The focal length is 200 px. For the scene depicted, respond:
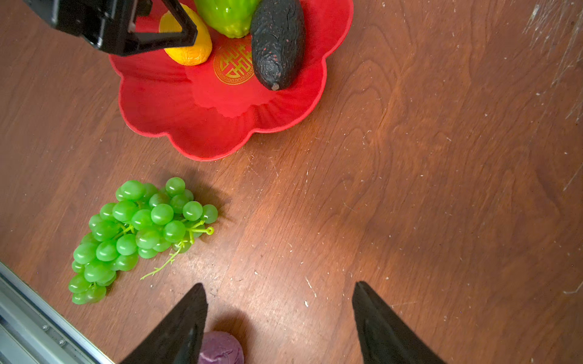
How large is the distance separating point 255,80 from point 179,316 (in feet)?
0.77

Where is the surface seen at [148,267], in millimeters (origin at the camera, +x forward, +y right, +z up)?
(237, -152, -98)

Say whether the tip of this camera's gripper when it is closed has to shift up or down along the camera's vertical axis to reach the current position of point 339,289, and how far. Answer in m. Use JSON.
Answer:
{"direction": "down", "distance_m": 0.052}

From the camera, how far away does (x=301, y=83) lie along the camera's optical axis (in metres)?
0.21

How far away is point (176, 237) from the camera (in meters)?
0.19

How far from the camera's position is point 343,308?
19.7 centimetres

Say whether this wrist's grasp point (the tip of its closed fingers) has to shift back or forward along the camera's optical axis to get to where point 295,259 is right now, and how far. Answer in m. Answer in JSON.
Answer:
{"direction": "forward", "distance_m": 0.117}

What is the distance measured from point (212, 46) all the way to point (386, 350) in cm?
31.1

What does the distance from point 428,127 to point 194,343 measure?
0.25 m

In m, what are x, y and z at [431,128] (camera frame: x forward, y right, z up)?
(0.206, 0.153, 0.046)

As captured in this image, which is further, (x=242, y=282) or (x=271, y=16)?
(x=242, y=282)

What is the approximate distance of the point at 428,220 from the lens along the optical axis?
7.67 inches

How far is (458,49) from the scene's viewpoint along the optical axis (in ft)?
0.70

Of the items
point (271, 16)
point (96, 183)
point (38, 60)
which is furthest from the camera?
point (38, 60)

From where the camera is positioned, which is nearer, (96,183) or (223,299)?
(223,299)

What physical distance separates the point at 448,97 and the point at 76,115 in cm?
46.9

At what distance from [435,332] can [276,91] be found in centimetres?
27.0

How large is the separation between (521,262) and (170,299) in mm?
339

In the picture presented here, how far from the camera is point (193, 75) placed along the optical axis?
261mm

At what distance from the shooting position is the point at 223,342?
18.5 centimetres

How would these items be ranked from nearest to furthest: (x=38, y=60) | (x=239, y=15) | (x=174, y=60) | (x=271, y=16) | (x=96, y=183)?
(x=271, y=16) → (x=239, y=15) → (x=174, y=60) → (x=96, y=183) → (x=38, y=60)

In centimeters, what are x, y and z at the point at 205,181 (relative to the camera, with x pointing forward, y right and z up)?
(24.0, -8.7, -0.5)

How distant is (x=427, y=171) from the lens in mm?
201

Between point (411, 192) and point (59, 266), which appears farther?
point (59, 266)

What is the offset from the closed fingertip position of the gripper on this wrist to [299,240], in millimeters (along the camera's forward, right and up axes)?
(118, 22, -12)

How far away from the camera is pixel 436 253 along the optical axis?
0.19m

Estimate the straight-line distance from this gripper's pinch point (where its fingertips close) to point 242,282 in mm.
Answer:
139
